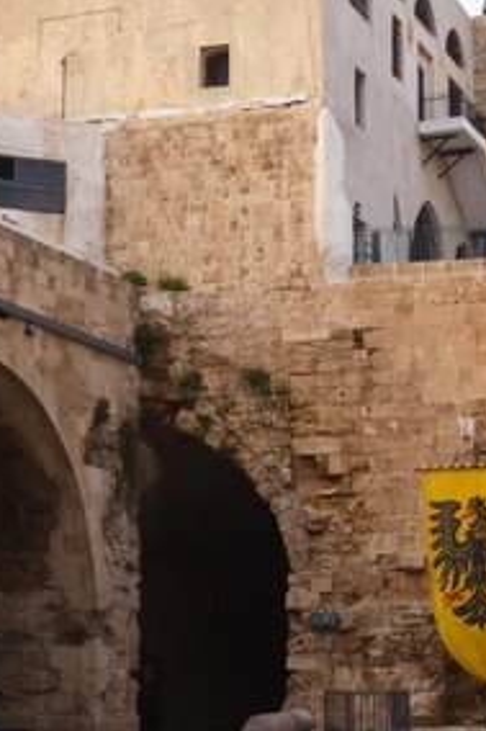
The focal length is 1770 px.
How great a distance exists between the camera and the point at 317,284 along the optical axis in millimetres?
21402

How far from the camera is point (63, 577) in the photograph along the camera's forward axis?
64.7 feet

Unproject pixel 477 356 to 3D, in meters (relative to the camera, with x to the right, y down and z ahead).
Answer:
(2.73, -0.11, 20.60)

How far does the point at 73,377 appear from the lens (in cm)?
1954

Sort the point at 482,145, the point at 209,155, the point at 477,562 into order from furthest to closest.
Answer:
the point at 482,145 > the point at 209,155 > the point at 477,562

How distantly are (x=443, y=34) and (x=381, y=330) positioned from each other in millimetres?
9827

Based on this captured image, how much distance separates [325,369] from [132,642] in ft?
12.8

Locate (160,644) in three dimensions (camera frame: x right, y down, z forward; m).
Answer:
(-1.18, 4.01, 25.48)

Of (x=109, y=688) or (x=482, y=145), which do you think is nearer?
(x=109, y=688)

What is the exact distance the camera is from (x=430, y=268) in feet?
68.6

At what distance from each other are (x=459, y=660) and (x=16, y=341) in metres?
5.87

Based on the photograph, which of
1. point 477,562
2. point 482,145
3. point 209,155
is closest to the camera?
point 477,562

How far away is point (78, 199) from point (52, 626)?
6066 millimetres

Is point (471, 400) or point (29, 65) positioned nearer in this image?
point (471, 400)

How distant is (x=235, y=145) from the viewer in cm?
2265

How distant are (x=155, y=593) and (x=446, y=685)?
635cm

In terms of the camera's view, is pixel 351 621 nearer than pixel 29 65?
Yes

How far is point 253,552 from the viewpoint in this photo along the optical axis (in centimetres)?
2687

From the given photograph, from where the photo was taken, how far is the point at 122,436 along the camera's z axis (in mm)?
20624

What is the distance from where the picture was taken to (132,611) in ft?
67.6

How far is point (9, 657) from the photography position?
774 inches

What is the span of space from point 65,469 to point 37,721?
9.12ft

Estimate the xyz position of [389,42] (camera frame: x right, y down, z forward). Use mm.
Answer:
(2113, -4650, 25562)
